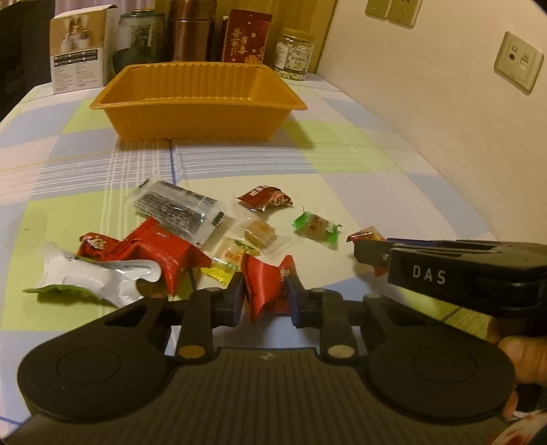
The vector from pixel (160, 86) to the red wrapped candy located at (265, 285) has a length of 41.7 centimetres.
Straight-line distance, pixel (189, 52) to pixel (429, 324): 62.0 centimetres.
The straight-line distance between pixel (296, 55) and pixel (456, 153) is 45.1 centimetres.
